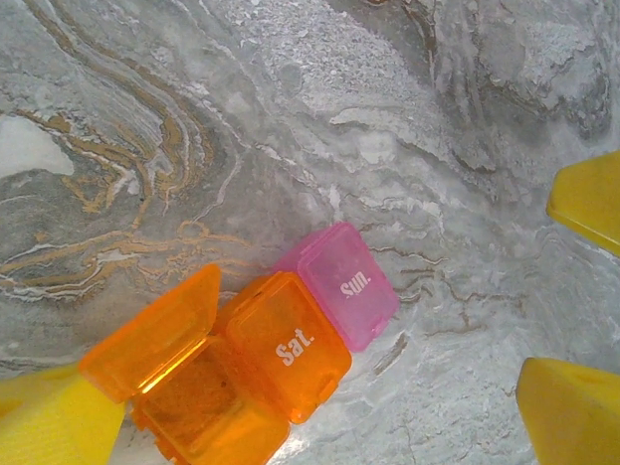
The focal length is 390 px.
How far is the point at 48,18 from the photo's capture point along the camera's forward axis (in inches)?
4.53

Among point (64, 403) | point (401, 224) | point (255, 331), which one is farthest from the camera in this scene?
point (401, 224)

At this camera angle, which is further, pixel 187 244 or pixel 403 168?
pixel 403 168

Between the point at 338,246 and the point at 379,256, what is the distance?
0.04 meters

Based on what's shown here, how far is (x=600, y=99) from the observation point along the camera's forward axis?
339 mm

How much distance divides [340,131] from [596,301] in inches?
9.51

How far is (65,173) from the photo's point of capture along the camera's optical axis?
111 millimetres

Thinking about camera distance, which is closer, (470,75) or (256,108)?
(256,108)

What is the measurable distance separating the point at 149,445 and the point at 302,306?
0.06 m

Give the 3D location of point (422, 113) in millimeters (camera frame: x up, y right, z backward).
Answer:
(62, 59, -202)

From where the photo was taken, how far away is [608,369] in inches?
10.72

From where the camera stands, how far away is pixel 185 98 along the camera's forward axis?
0.440 ft

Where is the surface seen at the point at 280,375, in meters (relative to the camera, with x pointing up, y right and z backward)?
(-0.041, -0.008, -0.111)

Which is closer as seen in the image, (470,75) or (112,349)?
(112,349)

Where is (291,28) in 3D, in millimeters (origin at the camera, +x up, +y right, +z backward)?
(86, -8, -163)

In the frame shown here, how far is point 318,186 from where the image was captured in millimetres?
159

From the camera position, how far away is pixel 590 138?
314mm

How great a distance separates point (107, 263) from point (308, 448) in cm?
9.3

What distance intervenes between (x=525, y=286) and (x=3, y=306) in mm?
245

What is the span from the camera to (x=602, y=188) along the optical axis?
0.12m

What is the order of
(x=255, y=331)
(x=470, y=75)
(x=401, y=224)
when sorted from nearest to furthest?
(x=255, y=331), (x=401, y=224), (x=470, y=75)

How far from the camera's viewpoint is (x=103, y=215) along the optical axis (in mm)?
115

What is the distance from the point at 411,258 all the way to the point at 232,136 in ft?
0.32
